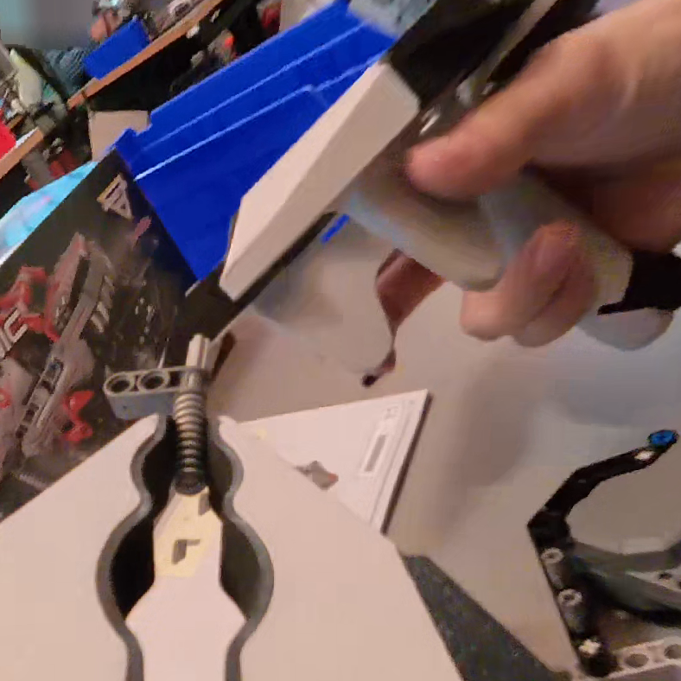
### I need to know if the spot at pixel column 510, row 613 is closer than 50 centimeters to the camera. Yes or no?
yes

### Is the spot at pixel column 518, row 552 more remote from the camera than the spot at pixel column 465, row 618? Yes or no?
yes

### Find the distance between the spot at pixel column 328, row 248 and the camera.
24.3 centimeters

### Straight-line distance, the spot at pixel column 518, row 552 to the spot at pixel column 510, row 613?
2.4 centimeters

